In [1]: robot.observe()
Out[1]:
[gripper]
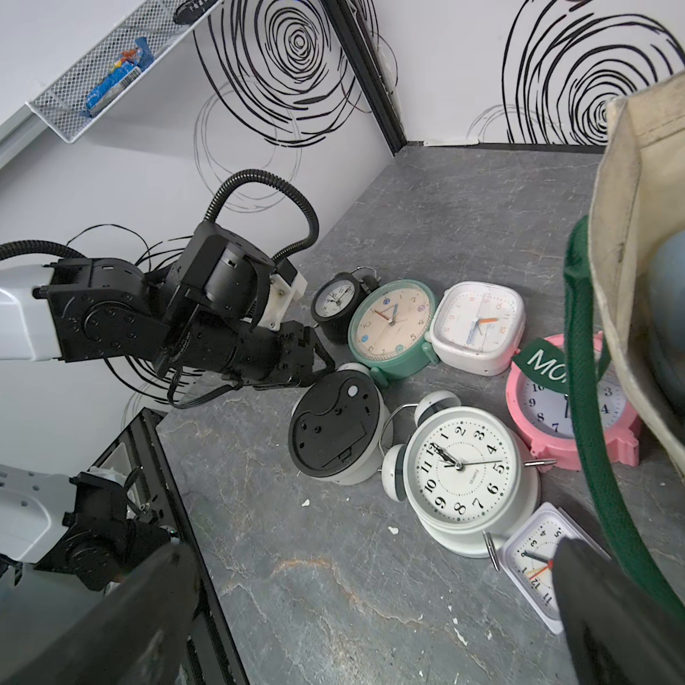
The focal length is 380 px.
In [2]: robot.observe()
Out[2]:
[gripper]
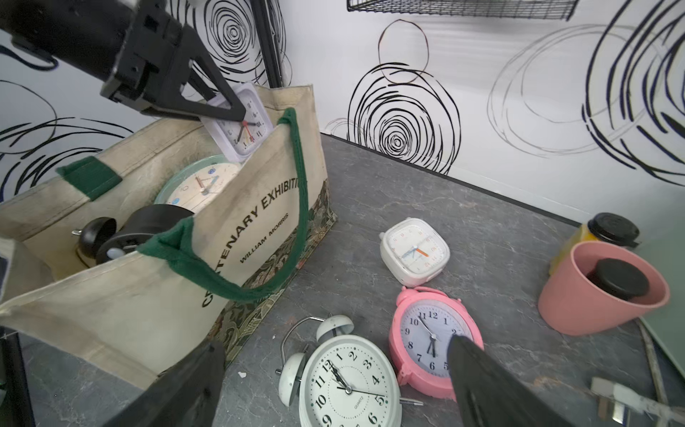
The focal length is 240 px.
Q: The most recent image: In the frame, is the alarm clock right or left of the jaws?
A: right
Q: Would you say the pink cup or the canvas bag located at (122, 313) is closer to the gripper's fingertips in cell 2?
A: the canvas bag
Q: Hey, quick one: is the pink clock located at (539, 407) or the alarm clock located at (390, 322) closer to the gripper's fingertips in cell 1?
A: the pink clock
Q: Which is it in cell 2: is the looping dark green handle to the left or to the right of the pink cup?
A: left
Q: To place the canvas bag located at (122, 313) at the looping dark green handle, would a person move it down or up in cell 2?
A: up
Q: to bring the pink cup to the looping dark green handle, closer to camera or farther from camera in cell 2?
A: closer
